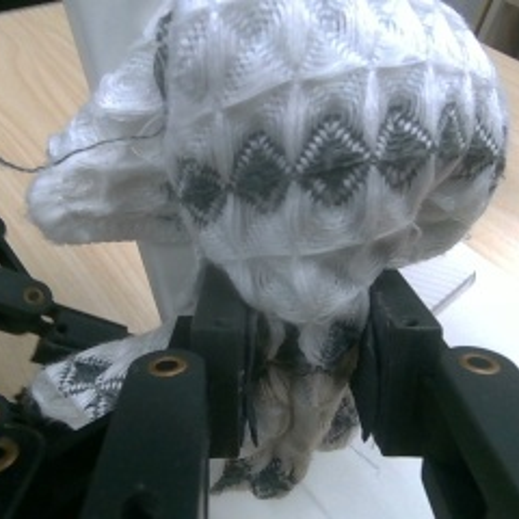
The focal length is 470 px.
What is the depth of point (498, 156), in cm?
7.1
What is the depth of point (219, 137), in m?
0.07
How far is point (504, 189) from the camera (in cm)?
27.2
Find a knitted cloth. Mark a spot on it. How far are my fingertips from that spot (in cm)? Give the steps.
Where the fingertips would meet: at (291, 287), depth: about 11.2 cm
Knitted cloth: at (295, 117), depth: about 6.3 cm
Ahead = object depth - fingertip depth = 6.3 - 11.2 = -4.9 cm
Right of the fingertips: about -0.3 cm
Down from the fingertips: about -2.6 cm
Distance = sqrt(ahead^2 + right^2 + down^2) = sqrt((-4.9)^2 + (-0.3)^2 + (-2.6)^2) = 5.6 cm
